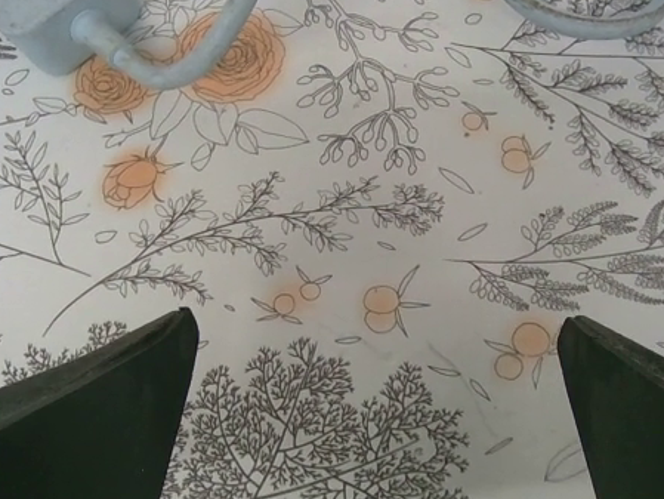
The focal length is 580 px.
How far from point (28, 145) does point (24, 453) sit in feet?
0.499

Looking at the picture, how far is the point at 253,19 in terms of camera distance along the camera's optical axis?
0.215 meters

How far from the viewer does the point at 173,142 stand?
0.667 ft

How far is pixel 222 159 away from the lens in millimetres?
200

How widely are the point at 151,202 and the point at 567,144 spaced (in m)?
0.141

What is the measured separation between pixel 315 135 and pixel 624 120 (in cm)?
10.7

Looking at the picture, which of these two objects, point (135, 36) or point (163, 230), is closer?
point (163, 230)

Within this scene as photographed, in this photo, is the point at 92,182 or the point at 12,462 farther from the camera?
the point at 92,182

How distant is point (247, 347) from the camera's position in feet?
0.596

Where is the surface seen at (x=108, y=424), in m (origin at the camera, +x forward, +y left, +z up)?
(0.106, 0.039, -0.031)

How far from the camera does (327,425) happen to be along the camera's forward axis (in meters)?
0.173

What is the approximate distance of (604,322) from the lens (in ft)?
0.575

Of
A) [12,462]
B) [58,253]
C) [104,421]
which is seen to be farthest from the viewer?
[58,253]

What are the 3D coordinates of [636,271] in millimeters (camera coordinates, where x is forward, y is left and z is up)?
(179, -98, -7)

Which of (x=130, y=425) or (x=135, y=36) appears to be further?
(x=135, y=36)

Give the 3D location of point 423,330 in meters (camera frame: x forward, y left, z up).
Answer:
(0.179, -0.029, -0.025)

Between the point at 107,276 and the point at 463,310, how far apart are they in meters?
0.114

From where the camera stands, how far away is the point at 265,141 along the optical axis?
7.91 inches

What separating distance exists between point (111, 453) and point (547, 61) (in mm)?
183

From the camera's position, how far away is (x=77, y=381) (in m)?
0.100

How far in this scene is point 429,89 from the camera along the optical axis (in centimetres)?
20.2

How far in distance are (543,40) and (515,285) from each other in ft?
0.302

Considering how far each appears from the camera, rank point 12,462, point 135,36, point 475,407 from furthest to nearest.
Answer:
point 135,36, point 475,407, point 12,462
